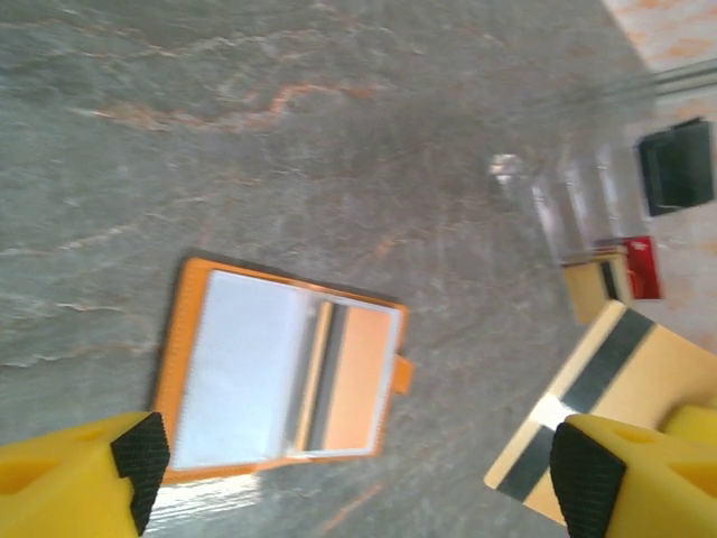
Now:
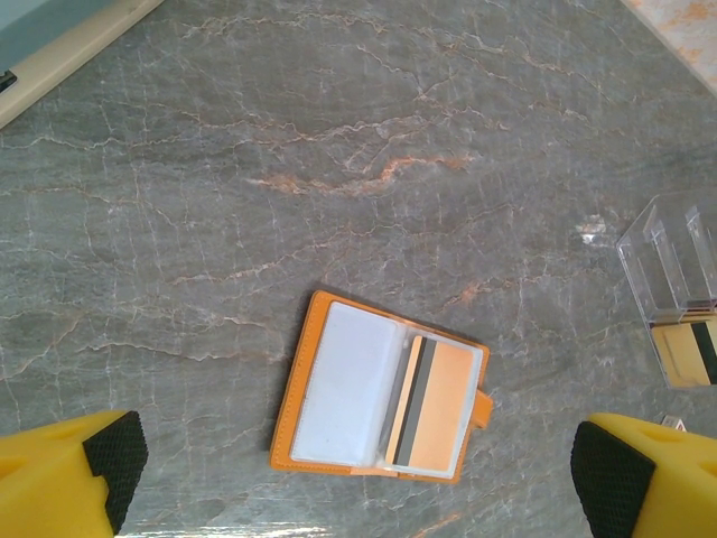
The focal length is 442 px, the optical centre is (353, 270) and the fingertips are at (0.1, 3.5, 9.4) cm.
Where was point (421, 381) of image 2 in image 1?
[333, 353]
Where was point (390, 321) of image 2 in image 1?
[290, 287]
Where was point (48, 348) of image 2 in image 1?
out of view
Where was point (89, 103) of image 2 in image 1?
out of view
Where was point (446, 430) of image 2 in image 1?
[363, 403]
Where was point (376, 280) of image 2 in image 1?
[272, 239]
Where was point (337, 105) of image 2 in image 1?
[204, 9]
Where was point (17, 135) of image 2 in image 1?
out of view
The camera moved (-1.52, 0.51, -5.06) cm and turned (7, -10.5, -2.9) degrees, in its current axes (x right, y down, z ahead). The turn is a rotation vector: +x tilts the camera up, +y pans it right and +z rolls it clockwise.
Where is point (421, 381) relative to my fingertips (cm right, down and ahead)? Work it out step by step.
In image 1: (333, 353)
Lens distortion: small
With the camera's turn undone = (333, 353) rotated by (-7, 10.5, 2.9) degrees = (409, 412)
Disparity in y = 412 - 381 = 31 px
Pixels from centre = 412 - 270 = 142 px
Depth = (focal length * move down - pixels from centre * move ahead) / disparity = (442 * 0.51 - 142 * (-5.06)) / 31 = (225.42 - (-718.52)) / 31 = 943.94 / 31 = 30.4 cm
Right of the camera = (x - centre x) * depth / focal length = (421 - 353) * 30.4 / 442 = 4.7 cm
Down from the camera = (y - centre y) * depth / focal length = (381 - 270) * 30.4 / 442 = 7.6 cm
From the fingertips = (right, down, depth) - fingertips = (4.7, 7.6, 30.4) - (0.1, 3.5, 9.4) = (4.6, 4.1, 21.0) cm
Would closing now pinch that exact spot? no
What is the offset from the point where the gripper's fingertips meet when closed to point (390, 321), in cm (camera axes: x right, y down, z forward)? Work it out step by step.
In image 1: (290, 287)
Lens distortion: small
With the camera's turn undone = (290, 287) rotated by (-7, 10.5, 2.9) degrees = (369, 340)
Disparity in x = 369 - 390 = -21 px
Pixels from centre = 369 - 353 = 16 px
Depth = (focal length * move right - pixels from centre * move ahead) / disparity = (442 * (-1.52) - 16 * (-5.06)) / (-21) = (-671.84 - (-80.96)) / (-21) = -590.88 / (-21) = 28.1 cm
Right of the camera = (x - centre x) * depth / focal length = (390 - 353) * 28.1 / 442 = 2.4 cm
Down from the camera = (y - centre y) * depth / focal length = (321 - 270) * 28.1 / 442 = 3.2 cm
From the fingertips = (right, down, depth) - fingertips = (2.4, 3.2, 28.1) - (0.1, 3.5, 9.4) = (2.3, -0.3, 18.7) cm
Would closing now pinch that exact spot? no
